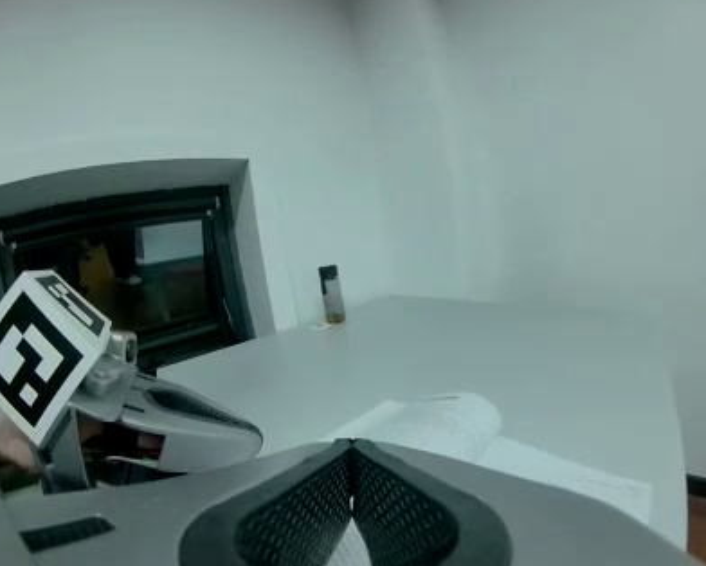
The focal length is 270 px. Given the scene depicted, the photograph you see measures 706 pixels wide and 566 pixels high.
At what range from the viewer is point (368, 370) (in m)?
0.520

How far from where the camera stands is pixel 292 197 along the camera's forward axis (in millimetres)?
972

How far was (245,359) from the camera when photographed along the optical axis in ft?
2.211

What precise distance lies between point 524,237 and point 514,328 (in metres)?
0.468

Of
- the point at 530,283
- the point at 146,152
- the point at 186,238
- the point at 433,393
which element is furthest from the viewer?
the point at 186,238

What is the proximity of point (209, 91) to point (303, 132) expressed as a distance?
0.371 metres

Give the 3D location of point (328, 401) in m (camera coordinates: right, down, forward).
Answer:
(-0.040, 0.193, 0.420)

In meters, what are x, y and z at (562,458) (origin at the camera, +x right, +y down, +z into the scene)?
(0.223, 0.180, 0.209)

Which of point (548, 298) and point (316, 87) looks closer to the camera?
point (548, 298)

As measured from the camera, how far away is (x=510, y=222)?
93.2cm

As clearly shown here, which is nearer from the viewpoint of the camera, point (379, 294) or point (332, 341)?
point (332, 341)

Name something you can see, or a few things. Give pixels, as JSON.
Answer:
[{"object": "book", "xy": [449, 426]}]

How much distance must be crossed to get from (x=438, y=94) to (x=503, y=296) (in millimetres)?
824

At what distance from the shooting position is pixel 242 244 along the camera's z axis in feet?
3.373

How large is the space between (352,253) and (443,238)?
37.6 centimetres

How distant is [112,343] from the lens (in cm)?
15.0

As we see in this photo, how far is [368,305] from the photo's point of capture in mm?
1119

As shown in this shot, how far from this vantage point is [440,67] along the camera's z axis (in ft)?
3.007
